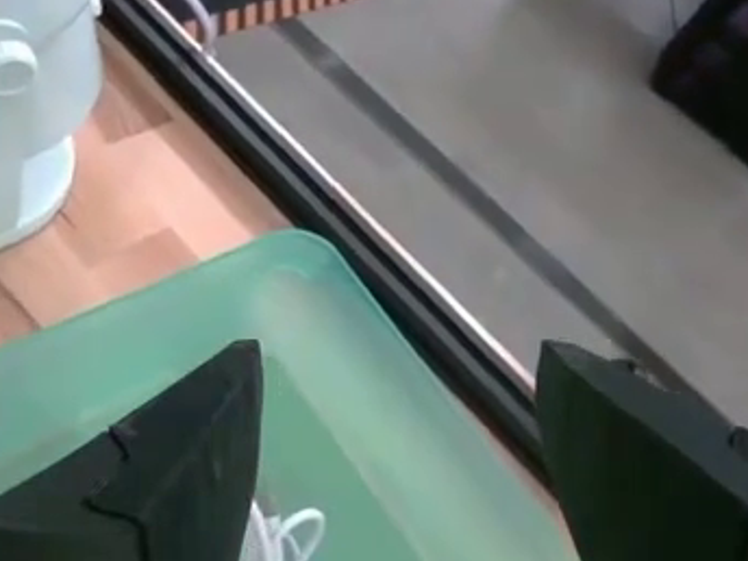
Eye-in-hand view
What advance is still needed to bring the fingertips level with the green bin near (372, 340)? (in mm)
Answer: ~140 millimetres
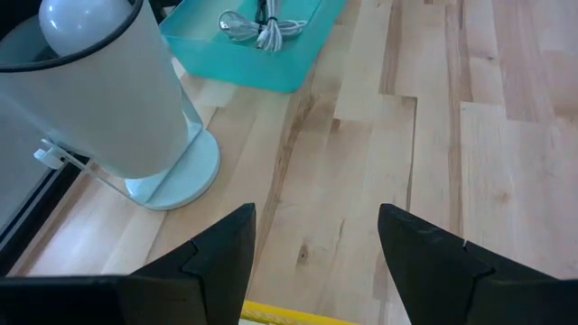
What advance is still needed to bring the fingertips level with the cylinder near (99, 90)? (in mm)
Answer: ~73 millimetres
